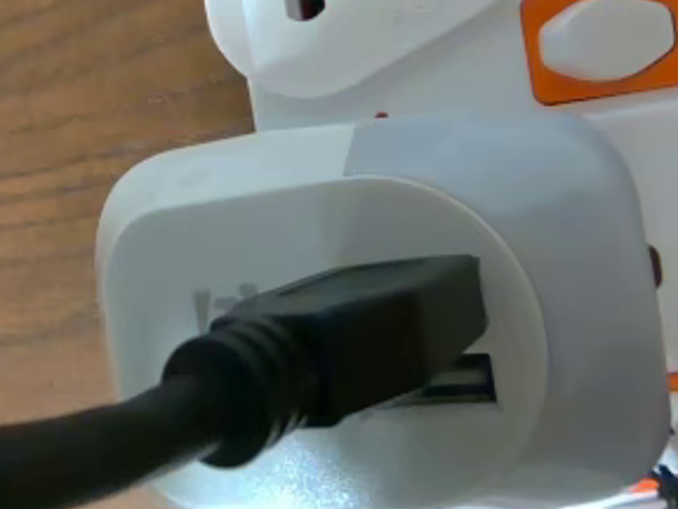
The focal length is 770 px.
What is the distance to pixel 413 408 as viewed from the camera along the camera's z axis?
8.4cm

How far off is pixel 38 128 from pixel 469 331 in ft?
0.417

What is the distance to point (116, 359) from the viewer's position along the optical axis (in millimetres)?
98

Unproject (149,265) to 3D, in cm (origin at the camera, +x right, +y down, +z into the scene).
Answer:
(-2.3, 0.1, 9.3)

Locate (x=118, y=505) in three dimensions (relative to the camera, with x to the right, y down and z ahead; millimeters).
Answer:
(-50, 56, 172)

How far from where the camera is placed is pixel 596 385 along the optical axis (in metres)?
0.079

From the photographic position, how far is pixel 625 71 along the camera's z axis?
105 mm

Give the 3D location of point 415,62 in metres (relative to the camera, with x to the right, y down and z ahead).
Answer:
(0.011, -0.027, 0.109)

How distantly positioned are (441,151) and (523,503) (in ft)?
0.127

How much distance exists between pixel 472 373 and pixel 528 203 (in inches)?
0.72

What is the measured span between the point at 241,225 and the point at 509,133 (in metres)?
0.031

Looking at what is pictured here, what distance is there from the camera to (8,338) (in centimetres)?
17.5

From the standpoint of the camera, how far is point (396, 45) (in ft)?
0.356

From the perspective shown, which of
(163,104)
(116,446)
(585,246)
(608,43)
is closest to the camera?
(116,446)

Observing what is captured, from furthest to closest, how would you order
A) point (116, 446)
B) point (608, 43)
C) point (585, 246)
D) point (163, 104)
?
point (163, 104) → point (608, 43) → point (585, 246) → point (116, 446)

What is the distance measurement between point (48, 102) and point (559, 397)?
129mm

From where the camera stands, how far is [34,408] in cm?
17.6

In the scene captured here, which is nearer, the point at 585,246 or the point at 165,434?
the point at 165,434

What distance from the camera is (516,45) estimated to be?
105mm

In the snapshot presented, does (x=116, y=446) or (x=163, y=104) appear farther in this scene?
(x=163, y=104)

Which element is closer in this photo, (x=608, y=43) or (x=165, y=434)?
(x=165, y=434)

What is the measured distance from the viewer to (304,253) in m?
0.084

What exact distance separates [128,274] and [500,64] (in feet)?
0.189
